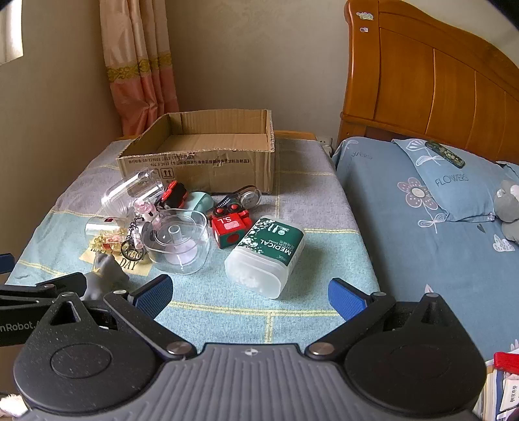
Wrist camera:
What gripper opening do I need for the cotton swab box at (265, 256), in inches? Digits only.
2.5

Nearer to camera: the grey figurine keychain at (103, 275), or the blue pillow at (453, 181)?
grey figurine keychain

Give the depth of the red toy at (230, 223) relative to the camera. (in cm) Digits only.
29.7

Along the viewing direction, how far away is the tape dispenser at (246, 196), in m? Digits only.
0.335

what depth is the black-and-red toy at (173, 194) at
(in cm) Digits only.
31.9

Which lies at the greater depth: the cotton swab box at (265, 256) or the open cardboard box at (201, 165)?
open cardboard box

